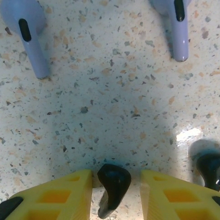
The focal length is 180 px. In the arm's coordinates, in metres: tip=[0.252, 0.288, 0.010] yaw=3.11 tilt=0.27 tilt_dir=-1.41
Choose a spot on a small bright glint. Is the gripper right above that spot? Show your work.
Small bright glint: pixel (188, 134)
Where the gripper would land: (116, 178)
Gap right in the picture ~ 0.034 m
Gap up in the picture ~ 0.025 m
Picture right, in the arm's axes = (cos(yaw), sin(yaw)) = (cos(3.11), sin(3.11)) = (-1.000, 0.032)
Picture up, in the arm's axes = (-sin(yaw), cos(yaw)) = (-0.032, -1.000)
Move = gap right * picture right + gap up * picture up = 0.034 * (-1.000, 0.032) + 0.025 * (-0.032, -1.000) = (-0.035, -0.024) m
Goal = tip + move = (0.252, 0.288) + (-0.035, -0.024) = (0.217, 0.264) m
Length of the move = sqrt((-0.035)**2 + (-0.024)**2) = 0.042 m
Lined up (within 0.02 m)? 0.042 >= 0.02, so no
